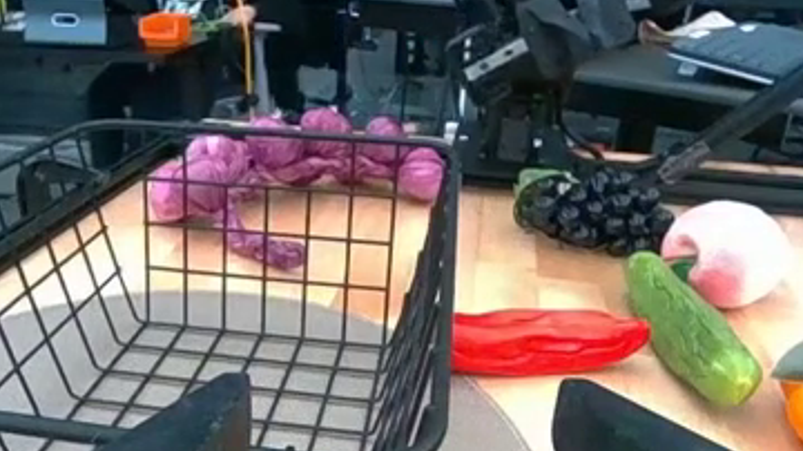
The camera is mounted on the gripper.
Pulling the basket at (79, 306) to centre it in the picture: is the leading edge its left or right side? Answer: Right
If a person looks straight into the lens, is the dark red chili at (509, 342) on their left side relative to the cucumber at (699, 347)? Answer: No
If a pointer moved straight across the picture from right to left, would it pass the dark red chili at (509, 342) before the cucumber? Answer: No
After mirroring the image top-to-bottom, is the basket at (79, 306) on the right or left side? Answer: Left
